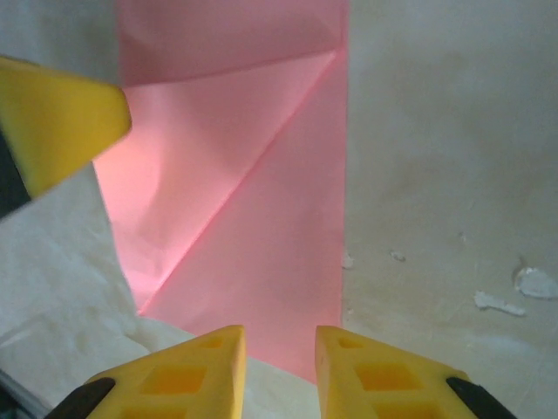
Of point (80,54) and point (201,256), the one farther from the camera is point (80,54).
The paper at (261,201) is at a depth of 115 mm.
Of the pair point (427,179) and point (19,266), the one farther out is point (19,266).
From point (174,116) to the paper at (261,201) it is 50 mm.
Straight-line distance, point (80,54) to point (201,256): 112 mm.
The distance from the camera to point (180,175) is 134 mm.
The estimated depth of point (203,72) from the camera is 120 mm.
